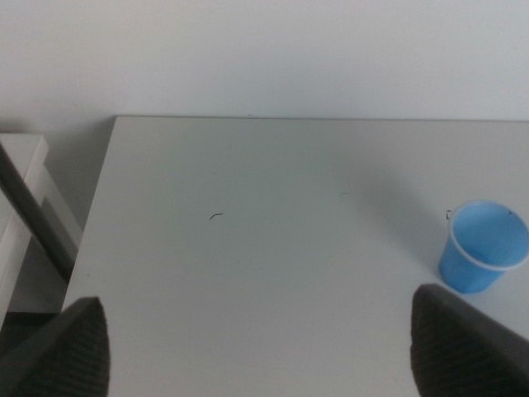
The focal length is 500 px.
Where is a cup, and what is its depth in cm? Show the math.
Pixel: (486, 245)
Opposite edges: (438, 272), (517, 216)
Size in the image = sqrt((517 - 438)^2 + (272 - 216)^2) = 97 px
Real size: about 9.1 cm
Distance = focal length * real size / size in the image = 500 * 9.1 / 97 = 46.9 cm
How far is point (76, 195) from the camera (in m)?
0.80
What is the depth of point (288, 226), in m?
0.55
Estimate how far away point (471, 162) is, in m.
0.60
